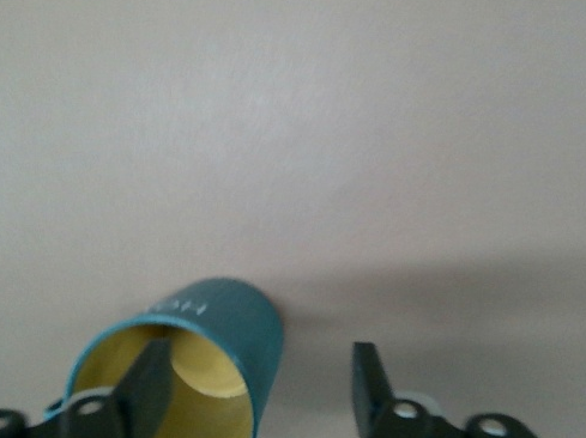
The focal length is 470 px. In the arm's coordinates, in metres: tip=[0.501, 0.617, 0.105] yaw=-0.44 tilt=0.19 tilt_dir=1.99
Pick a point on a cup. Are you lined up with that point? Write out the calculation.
Cup: pixel (223, 326)
Spot straight below the gripper: (303, 295)
Error right in the image: about -0.028 m
Error up in the image: about 0.000 m
Image right, in the arm's axes = (cos(yaw), sin(yaw)) = (cos(-0.44), sin(-0.44)) = (0.905, -0.426)
Image up, in the arm's axes = (-sin(yaw), cos(yaw)) = (0.426, 0.905)
Move = error right * image right + error up * image up = -0.028 * (0.905, -0.426) + 0.000 * (0.426, 0.905) = (-0.025, 0.012) m
Target = tip + move = (0.501, 0.617) + (-0.025, 0.012) = (0.476, 0.629) m
Distance to move = sqrt((-0.025)^2 + 0.012^2) = 0.028 m
Lined up (within 0.02 m)? 0.028 >= 0.02, so no
